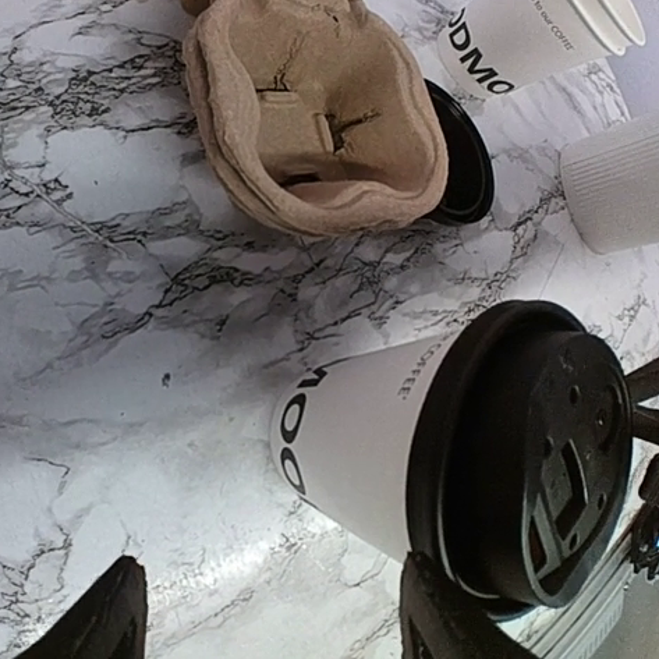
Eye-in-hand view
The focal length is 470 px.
Prompt: If the camera were pointing due north, would the ribbed white cylinder @ 631,177 be west or east of the lidless white cup @ 507,39?
A: west
B: east
Response: B: east

Prompt: After a horizontal mirror of the image, is the ribbed white cylinder @ 631,177 found to the right or left of the lidless white cup @ 507,39?
A: right
B: left
Response: B: left

